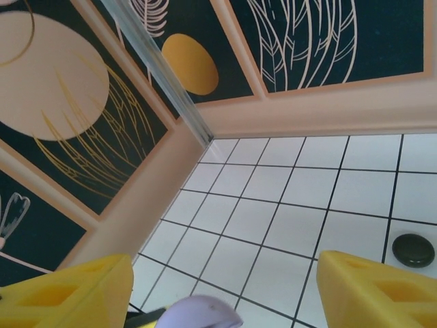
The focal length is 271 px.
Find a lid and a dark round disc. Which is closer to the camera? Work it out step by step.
Lid: pixel (199, 315), depth ≈ 12.0 cm
Dark round disc: pixel (412, 250), depth ≈ 37.6 cm
Depths: 12.0 < 37.6
Closer: lid
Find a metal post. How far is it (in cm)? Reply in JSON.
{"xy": [164, 74], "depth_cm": 76.1}
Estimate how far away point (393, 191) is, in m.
0.47
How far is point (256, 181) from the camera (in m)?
0.64
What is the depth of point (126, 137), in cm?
70.3
